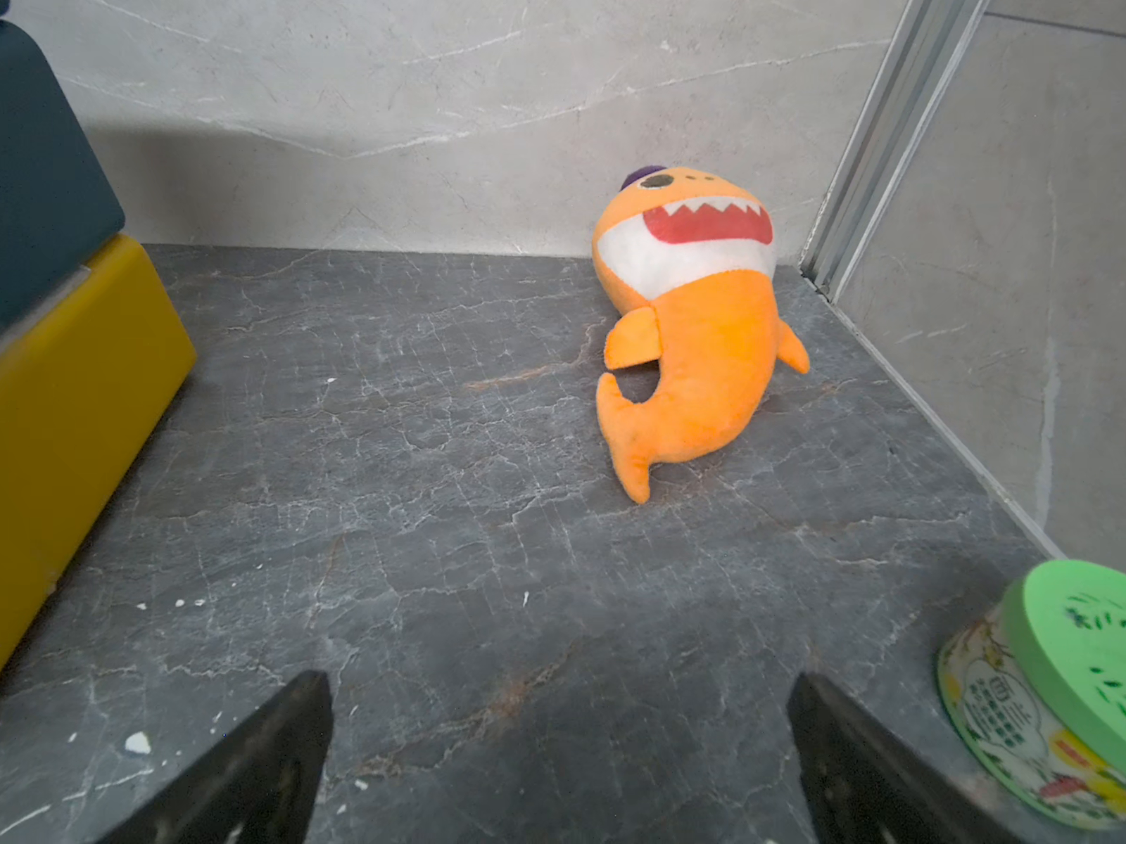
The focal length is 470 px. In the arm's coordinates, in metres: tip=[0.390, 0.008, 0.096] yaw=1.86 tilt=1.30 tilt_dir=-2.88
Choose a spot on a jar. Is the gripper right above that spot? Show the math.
Jar: pixel (1116, 695)
Going straight down, the gripper lands at: (562, 807)
Error right in the image ≈ 0.164 m
Error up in the image ≈ 0.020 m
Image right, in the arm's axes = (cos(yaw), sin(yaw)) = (cos(1.86), sin(1.86)) = (-0.285, 0.958)
Image up, in the arm's axes = (-sin(yaw), cos(yaw)) = (-0.958, -0.285)
Move = error right × image right + error up × image up = 0.164 × (-0.285, 0.958) + 0.020 × (-0.958, -0.285) = (-0.066, 0.151) m
New position = tip + move = (0.390, 0.008) + (-0.066, 0.151) = (0.324, 0.159) m
Distance to move = √((-0.066)² + 0.151²) = 0.165 m
Lined up (within 0.02 m)? 0.165 ≥ 0.02, so no
